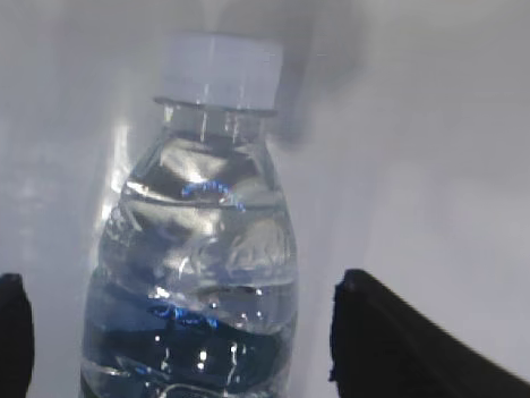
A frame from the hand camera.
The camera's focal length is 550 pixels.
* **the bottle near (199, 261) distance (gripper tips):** 2 cm
